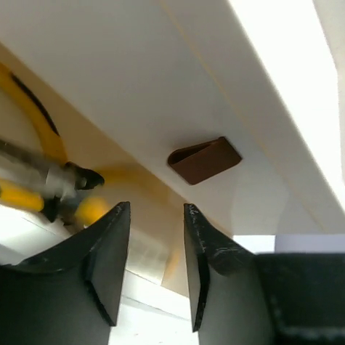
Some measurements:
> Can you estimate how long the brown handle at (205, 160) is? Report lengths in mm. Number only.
33
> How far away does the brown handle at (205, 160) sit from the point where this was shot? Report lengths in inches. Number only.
5.9
